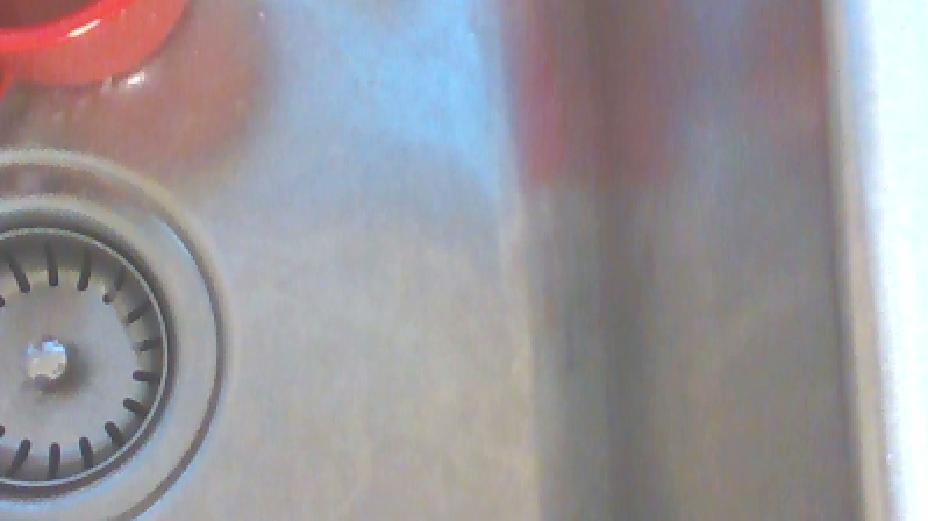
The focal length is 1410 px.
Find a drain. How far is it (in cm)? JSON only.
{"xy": [40, 350], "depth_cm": 41.9}
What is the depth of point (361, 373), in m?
0.41
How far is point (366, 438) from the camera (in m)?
0.41
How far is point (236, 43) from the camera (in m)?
0.42
